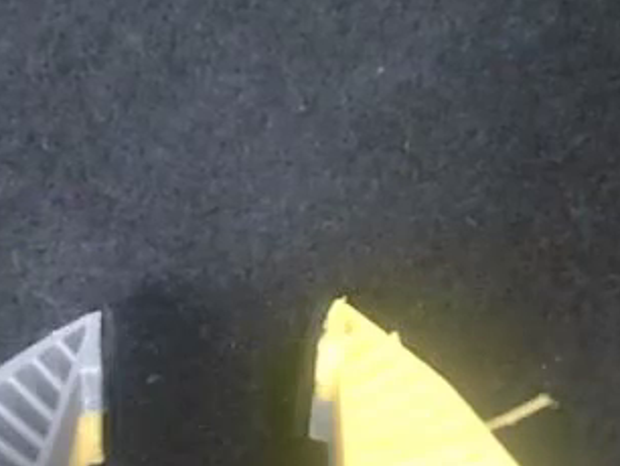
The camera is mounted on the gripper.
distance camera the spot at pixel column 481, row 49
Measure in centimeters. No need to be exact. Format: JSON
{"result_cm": 13}

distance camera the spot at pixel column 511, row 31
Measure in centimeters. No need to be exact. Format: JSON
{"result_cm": 13}

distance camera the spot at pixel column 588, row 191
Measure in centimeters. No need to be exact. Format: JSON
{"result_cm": 14}

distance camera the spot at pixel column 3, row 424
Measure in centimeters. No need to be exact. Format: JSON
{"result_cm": 10}

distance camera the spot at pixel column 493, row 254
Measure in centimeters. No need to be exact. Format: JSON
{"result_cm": 14}

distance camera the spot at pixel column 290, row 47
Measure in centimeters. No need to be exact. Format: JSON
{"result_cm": 12}

